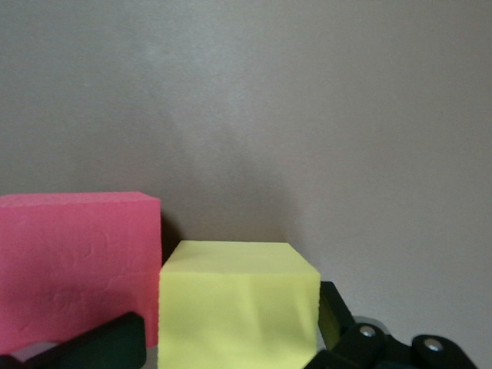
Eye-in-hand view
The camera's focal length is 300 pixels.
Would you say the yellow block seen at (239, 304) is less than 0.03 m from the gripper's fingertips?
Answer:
no
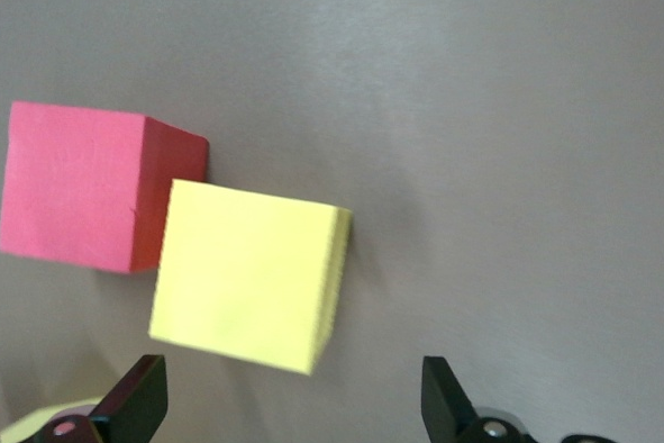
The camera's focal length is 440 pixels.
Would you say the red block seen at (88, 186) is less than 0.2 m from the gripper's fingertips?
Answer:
yes
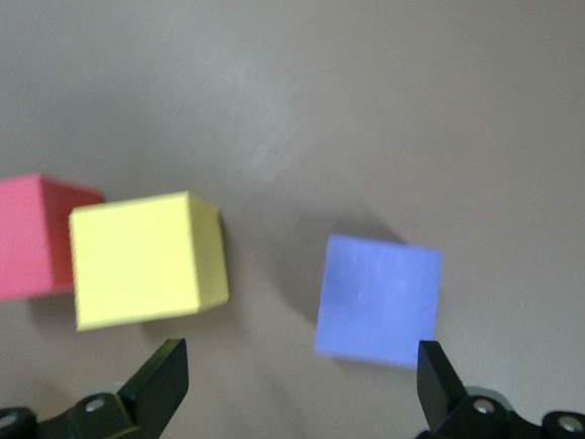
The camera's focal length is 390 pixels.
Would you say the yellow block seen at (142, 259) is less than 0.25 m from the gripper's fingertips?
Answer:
yes
